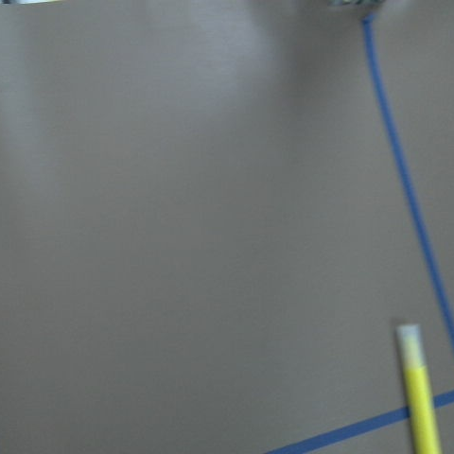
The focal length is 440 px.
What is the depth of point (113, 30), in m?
0.369
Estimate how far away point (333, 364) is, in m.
0.372
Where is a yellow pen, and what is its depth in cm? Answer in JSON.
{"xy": [423, 420], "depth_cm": 37.7}
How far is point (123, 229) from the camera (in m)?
0.352
